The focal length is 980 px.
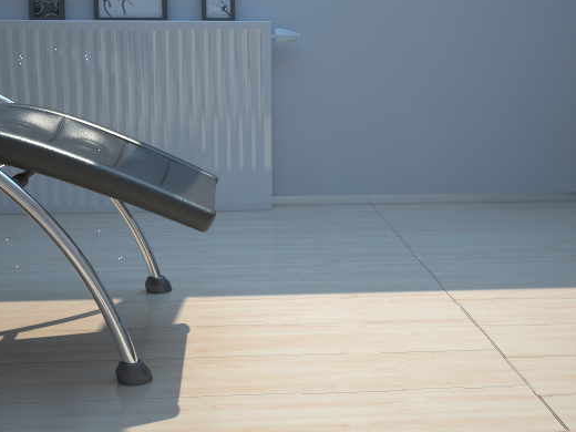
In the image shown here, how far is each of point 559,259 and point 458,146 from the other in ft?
3.91

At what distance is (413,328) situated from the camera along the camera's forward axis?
97.8 inches

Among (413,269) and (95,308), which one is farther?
(413,269)

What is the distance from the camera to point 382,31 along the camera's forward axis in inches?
166

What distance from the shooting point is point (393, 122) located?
4.30 metres

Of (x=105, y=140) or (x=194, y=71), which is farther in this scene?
(x=194, y=71)

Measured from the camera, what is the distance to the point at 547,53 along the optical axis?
428 centimetres

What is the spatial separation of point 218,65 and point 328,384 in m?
2.25

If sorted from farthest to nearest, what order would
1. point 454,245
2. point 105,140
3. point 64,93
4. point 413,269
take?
point 64,93, point 454,245, point 413,269, point 105,140

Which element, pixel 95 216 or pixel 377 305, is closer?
pixel 377 305

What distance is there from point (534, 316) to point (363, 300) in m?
0.47

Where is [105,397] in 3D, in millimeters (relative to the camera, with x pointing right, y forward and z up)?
(-370, 2038, -368)

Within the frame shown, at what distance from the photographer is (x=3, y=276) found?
121 inches

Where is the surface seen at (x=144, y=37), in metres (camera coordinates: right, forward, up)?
(-0.59, 4.04, 0.74)

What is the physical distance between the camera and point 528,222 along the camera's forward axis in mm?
3905

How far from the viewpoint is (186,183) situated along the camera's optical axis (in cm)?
250

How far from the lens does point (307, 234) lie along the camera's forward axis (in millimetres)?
3688

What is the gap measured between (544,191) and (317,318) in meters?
2.14

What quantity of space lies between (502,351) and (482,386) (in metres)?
0.24

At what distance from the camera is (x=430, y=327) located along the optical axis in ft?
8.18

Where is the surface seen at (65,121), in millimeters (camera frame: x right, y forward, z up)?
(-590, 2636, 253)

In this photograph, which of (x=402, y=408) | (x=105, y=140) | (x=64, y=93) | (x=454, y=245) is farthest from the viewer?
(x=64, y=93)

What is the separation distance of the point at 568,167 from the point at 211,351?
2.57m
